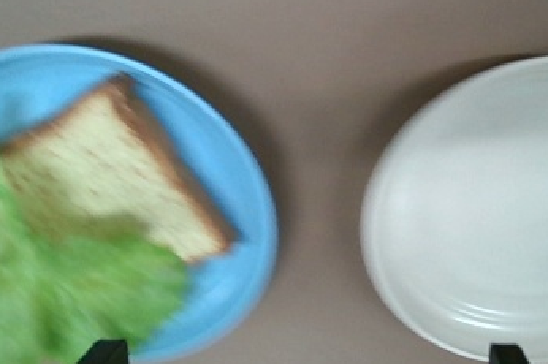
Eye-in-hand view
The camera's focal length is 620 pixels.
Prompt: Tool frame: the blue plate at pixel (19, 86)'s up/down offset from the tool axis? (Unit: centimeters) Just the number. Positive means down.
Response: -6.8

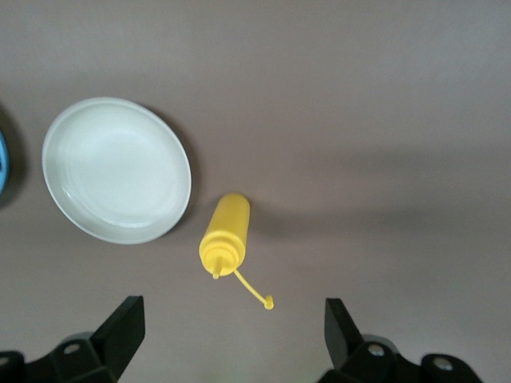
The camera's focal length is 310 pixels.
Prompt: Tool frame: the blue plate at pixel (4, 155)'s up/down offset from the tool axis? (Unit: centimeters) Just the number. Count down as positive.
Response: -8.0

